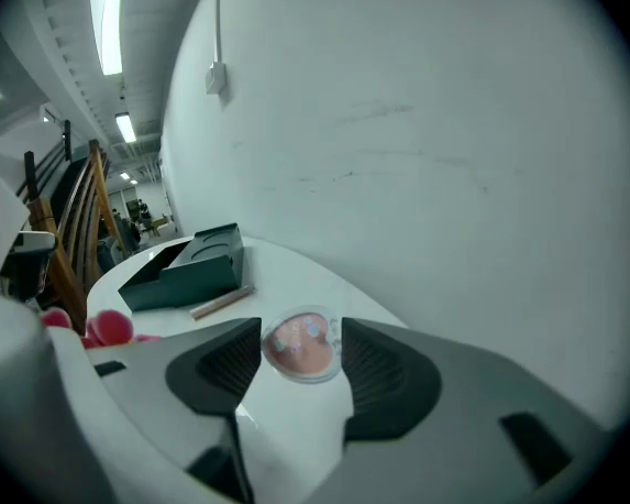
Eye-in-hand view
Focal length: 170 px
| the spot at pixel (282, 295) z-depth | 11.2 inches |
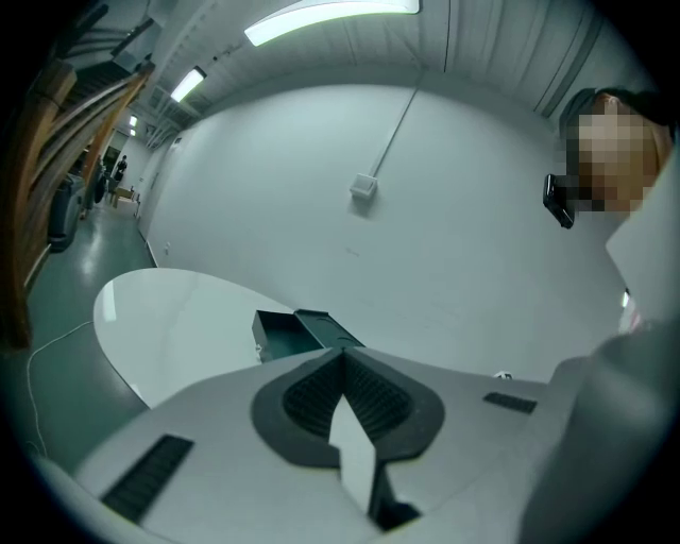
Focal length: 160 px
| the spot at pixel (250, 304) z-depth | 20.2 inches |
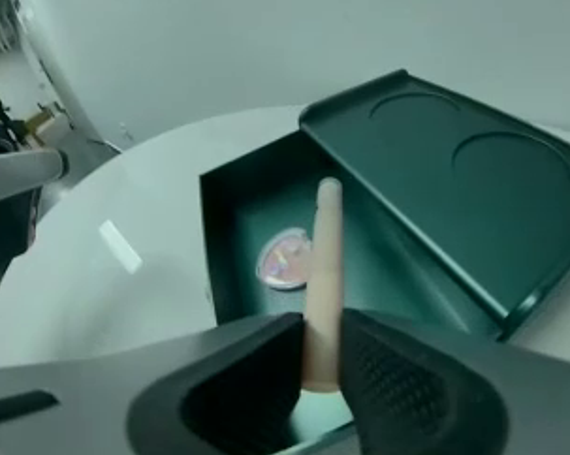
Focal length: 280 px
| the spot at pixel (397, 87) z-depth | 10.0 inches |
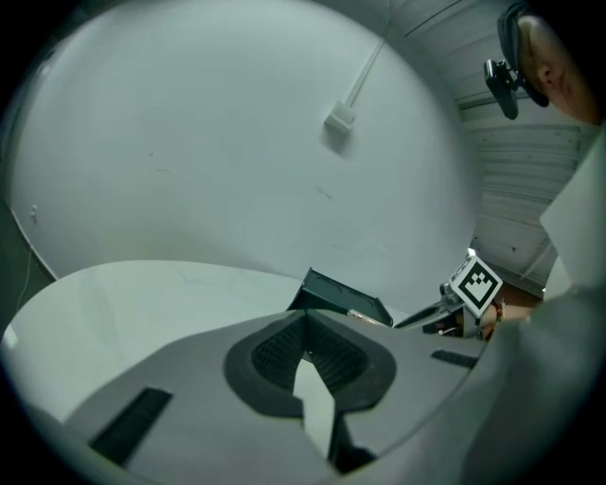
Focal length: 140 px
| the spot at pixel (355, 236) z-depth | 21.4 inches |
